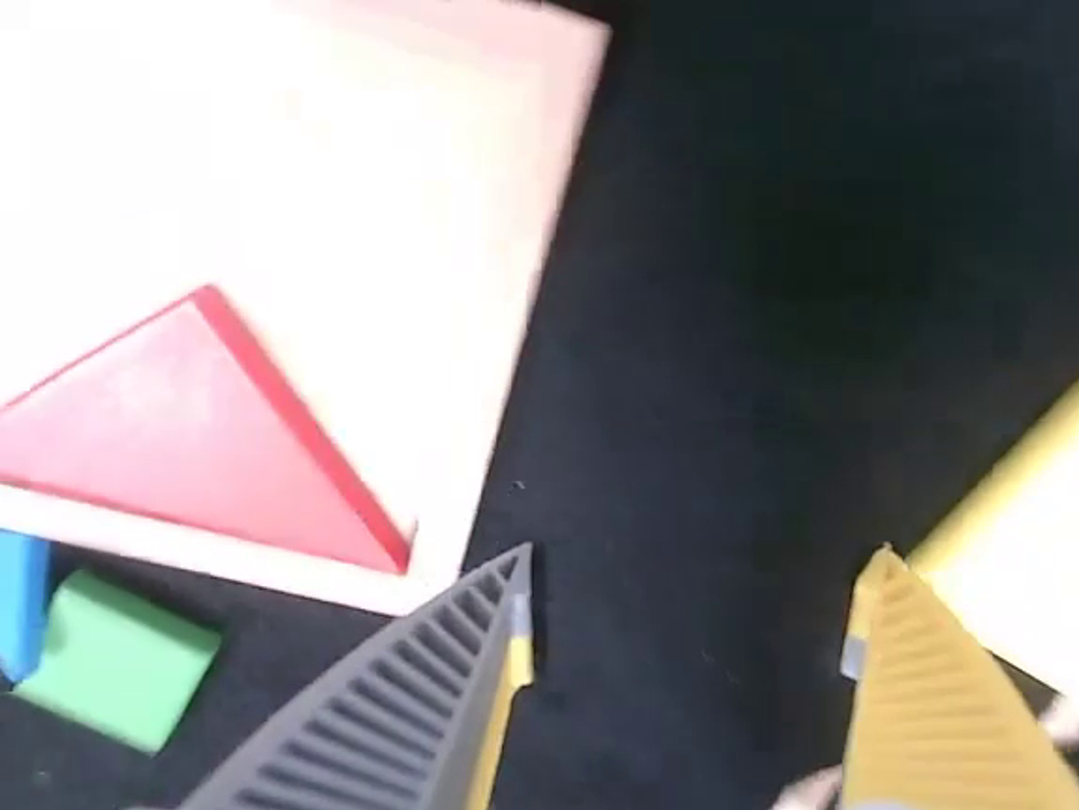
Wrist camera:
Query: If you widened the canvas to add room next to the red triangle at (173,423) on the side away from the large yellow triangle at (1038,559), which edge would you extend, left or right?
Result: left
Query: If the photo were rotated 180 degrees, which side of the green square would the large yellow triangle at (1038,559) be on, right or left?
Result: left
